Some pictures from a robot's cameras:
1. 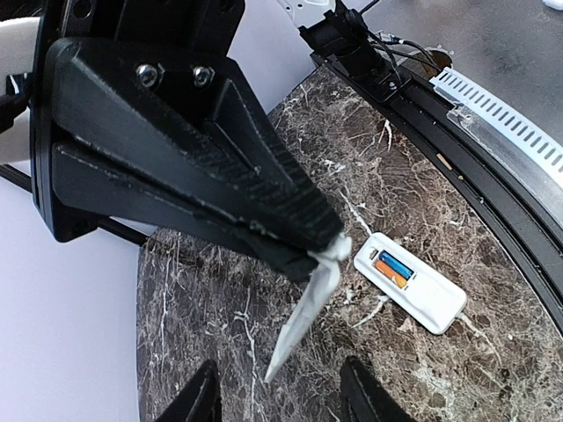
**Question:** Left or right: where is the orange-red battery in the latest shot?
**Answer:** right

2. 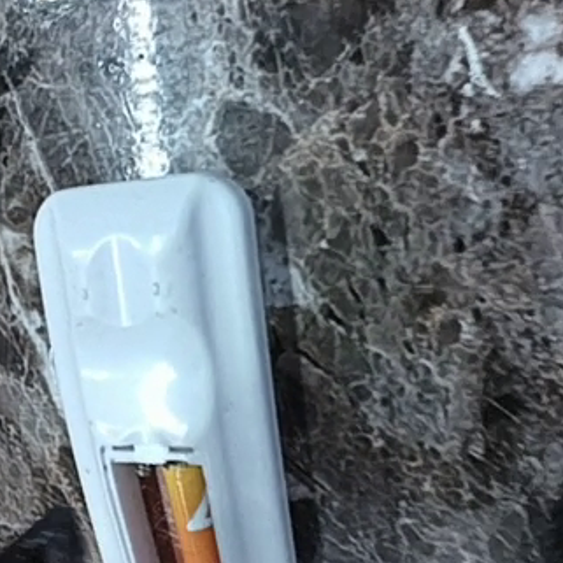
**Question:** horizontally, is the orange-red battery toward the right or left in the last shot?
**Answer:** left

